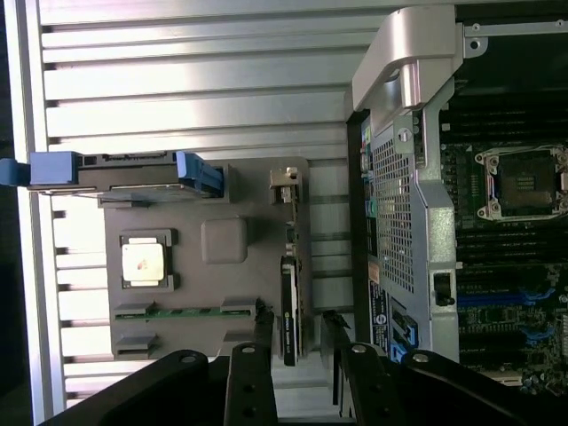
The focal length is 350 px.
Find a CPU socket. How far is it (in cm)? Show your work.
Position in the image: (525, 177)
Opposite edges: (520, 146), (524, 220)
Apparent span = sqrt((524 - 520)**2 + (220 - 146)**2) = 74 px
Real span ~ 7.5 cm
Depth = focal length * real span / apparent span = 350 * 7.5 / 74 = 35.5 cm
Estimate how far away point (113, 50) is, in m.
0.38
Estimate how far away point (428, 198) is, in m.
0.21
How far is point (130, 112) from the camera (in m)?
0.38
